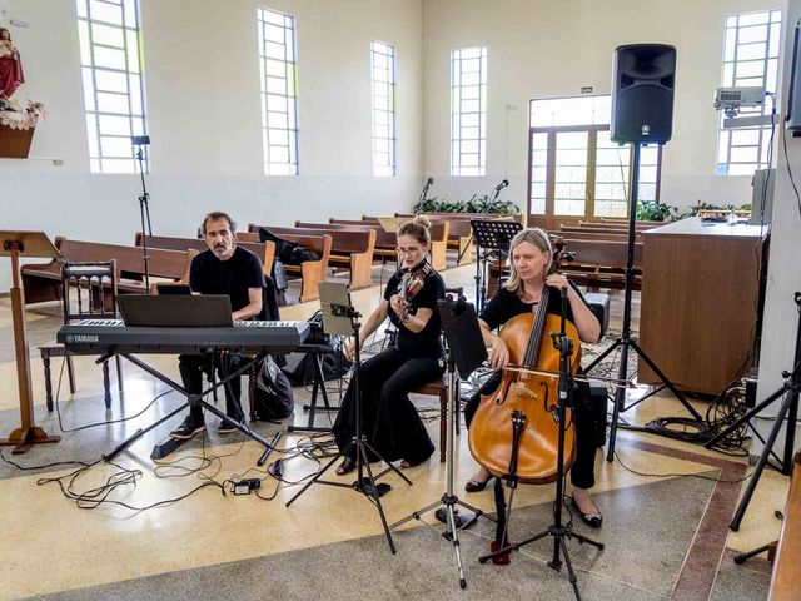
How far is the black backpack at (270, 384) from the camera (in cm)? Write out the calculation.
Endpoints: (270, 355), (275, 422)
Real size: about 38.5 cm
Size in the image = sqrt((275 - 270)^2 + (422 - 355)^2) = 67 px
Focal length: about 680 px
Distance from the camera = focal length * real size / size in the image = 680 * 38.5 / 67 = 390.7 cm
